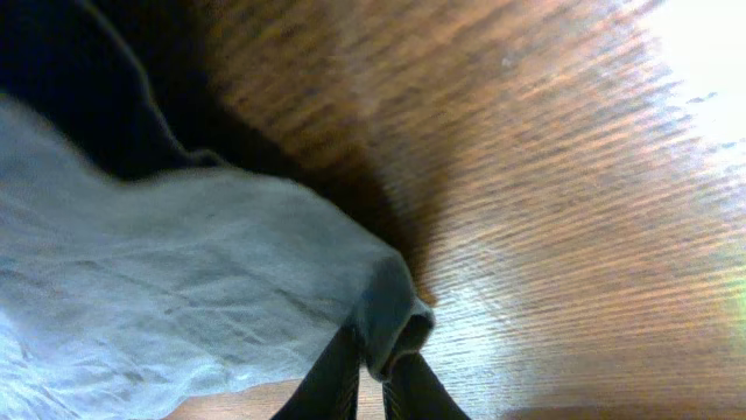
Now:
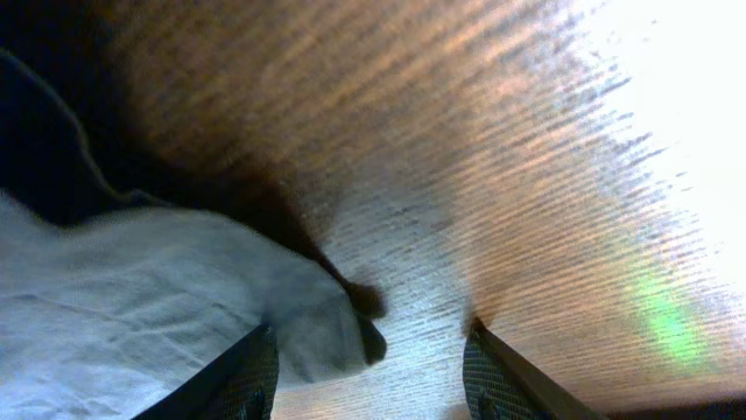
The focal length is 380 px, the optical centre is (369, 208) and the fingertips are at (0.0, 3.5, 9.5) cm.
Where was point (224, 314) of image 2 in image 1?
[286, 300]
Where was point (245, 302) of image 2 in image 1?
[312, 290]
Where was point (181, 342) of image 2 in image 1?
[239, 320]
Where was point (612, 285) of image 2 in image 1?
out of view
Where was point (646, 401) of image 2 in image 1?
out of view
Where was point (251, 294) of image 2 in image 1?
[320, 282]
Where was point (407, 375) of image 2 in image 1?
[474, 372]
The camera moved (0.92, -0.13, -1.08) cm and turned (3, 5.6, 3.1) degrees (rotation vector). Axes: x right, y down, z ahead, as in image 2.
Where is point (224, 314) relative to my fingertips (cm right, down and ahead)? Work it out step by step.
Same point in image 1: (286, 300)
Lens distortion: small
With the camera's turn undone = (286, 300) rotated by (-3, -5.6, -3.1) degrees = (250, 330)
Shift in x = 250 - 224 = 26 px
Pixels from centre = 250 - 369 = -119 px
Depth = (focal length × move right - pixels from centre × move ahead) / shift = (380 × 0.92 - (-119) × (-1.08)) / 26 = (349.6 - 128.52) / 26 = 221.08 / 26 = 8.5 cm
Right of the camera = (x - centre x) × depth / focal length = (224 - 369) × 8.5 / 380 = -3.2 cm
Down from the camera = (y - centre y) × depth / focal length = (314 - 208) × 8.5 / 380 = 2.4 cm
From the fingertips = (right, down, depth) - fingertips = (-3.2, 2.4, 8.5) - (0.0, 3.5, 9.5) = (-3.2, -1.1, -1.0) cm
Between the fingers? maybe
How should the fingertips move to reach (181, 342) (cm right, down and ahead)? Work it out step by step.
Same point in image 1: (239, 320)
Lens distortion: small, but the parallax is too slight for a reliable depth
Depth by eye ≈ 10.4 cm
Right of the camera = (x - centre x) × depth / focal length = (181 - 369) × 10.4 / 380 = -5.1 cm
Down from the camera = (y - centre y) × depth / focal length = (342 - 208) × 10.4 / 380 = 3.7 cm
From the fingertips = (right, down, depth) - fingertips = (-5.1, 3.7, 10.4) - (0.0, 3.5, 9.5) = (-5.1, 0.2, 0.9) cm
Between the fingers? no
